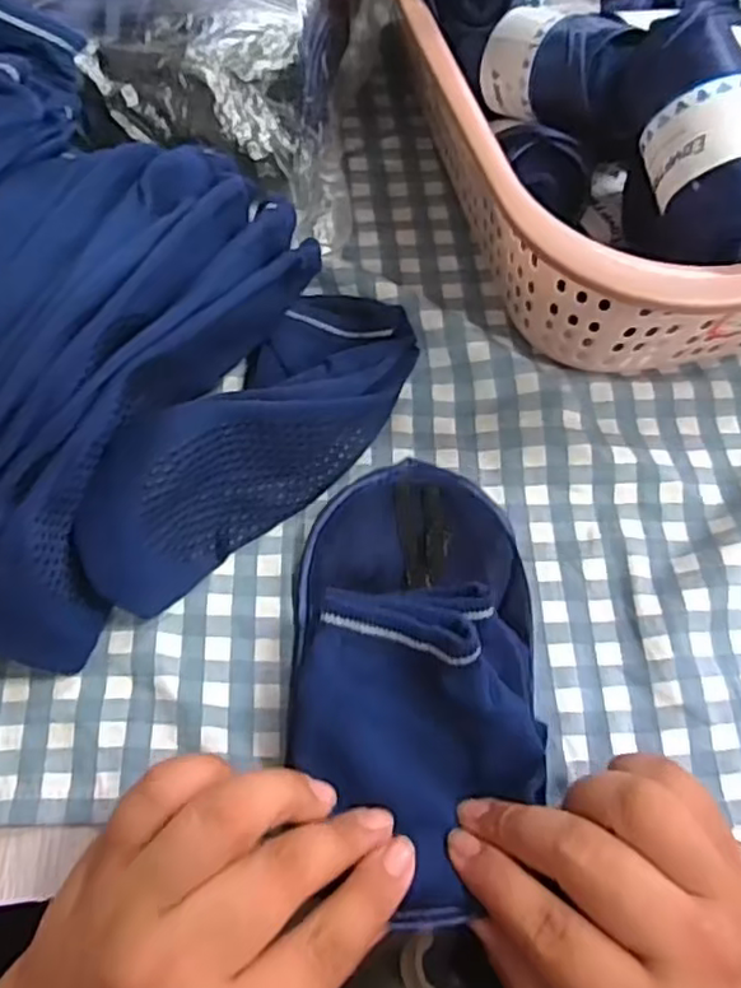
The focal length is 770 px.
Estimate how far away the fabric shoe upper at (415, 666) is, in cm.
28.1
